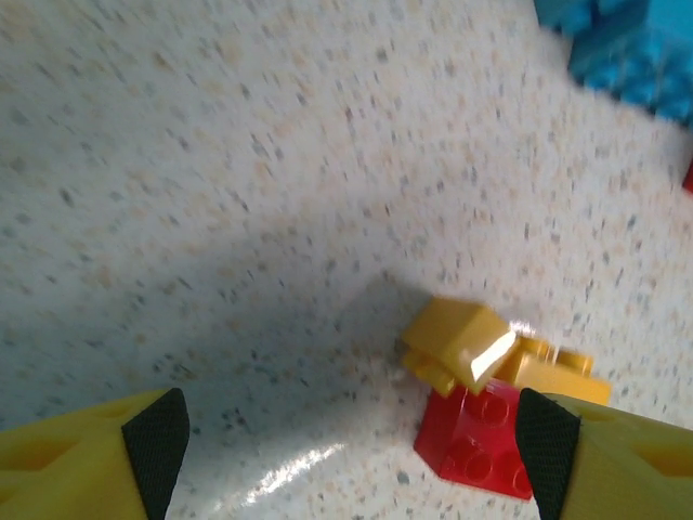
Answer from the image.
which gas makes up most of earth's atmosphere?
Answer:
Nitrogen
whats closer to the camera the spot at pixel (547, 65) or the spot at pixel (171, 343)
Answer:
spot at pixel (171, 343)
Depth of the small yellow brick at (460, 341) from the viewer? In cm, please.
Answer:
10.7
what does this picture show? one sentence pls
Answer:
A close-up from a gripper camera looking down at a few studded toy bricks on a speckled surface, with the gripper's fingers at the lower edges.
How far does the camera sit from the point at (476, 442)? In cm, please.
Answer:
12.0
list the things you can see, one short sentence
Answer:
Yellow, red and blue toy bricks, two yellow gripper fingers with black pads, and a speckled surface.
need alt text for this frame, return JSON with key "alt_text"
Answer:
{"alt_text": "Gripper view of colourful toy bricks on a pale speckled surface"}
